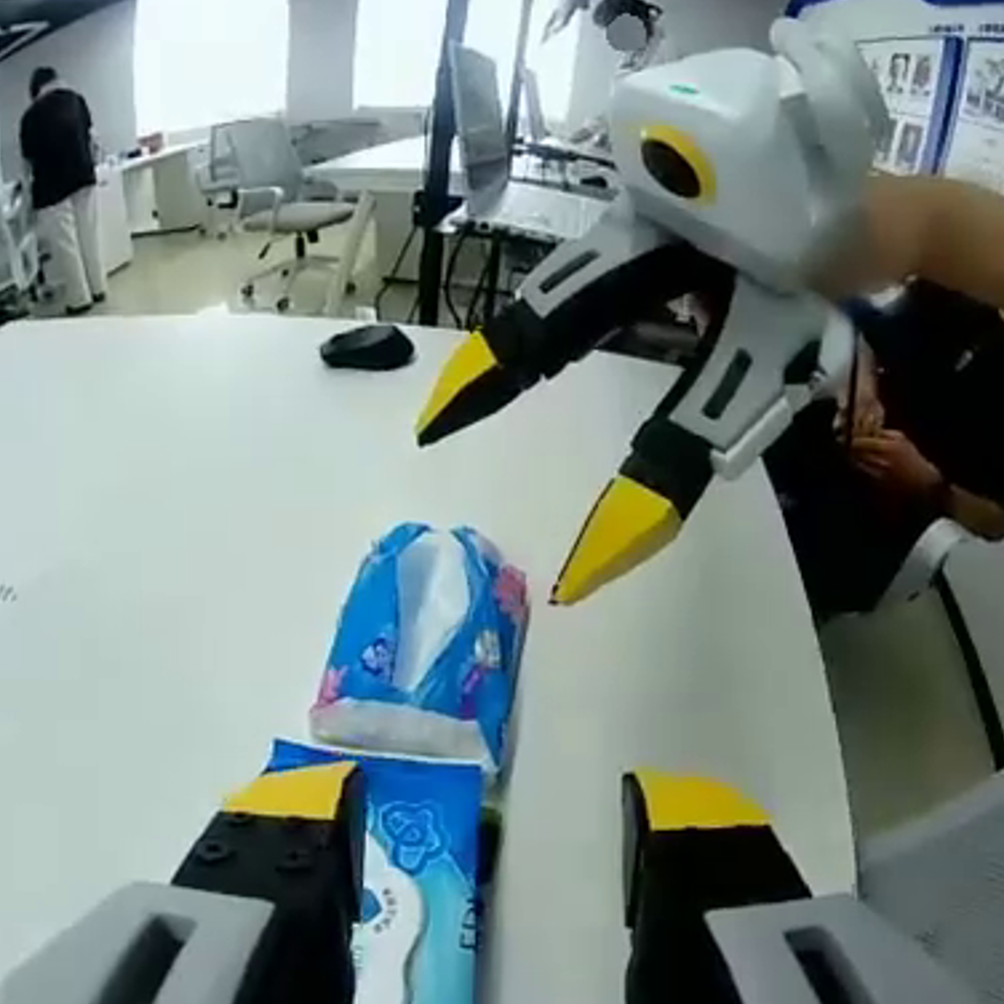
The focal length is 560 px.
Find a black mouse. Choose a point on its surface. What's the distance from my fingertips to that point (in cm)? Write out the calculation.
Where the fingertips would meet: pixel (485, 730), depth ≈ 12.4 cm
Black mouse: pixel (367, 345), depth ≈ 55.5 cm
Ahead = object depth - fingertip depth = 55.5 - 12.4 = 43.1 cm
Right of the fingertips ≈ -13.1 cm
Down from the fingertips ≈ -22.4 cm
Distance = √(ahead² + right² + down²) = √(43.1² + (-13.1)² + (-22.4)²) = 50.3 cm
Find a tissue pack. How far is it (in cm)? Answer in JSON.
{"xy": [425, 644], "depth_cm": 26.6}
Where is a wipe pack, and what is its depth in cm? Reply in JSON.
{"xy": [404, 911], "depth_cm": 17.9}
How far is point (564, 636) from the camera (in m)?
0.342
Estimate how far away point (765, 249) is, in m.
0.135
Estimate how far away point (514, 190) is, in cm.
85.8
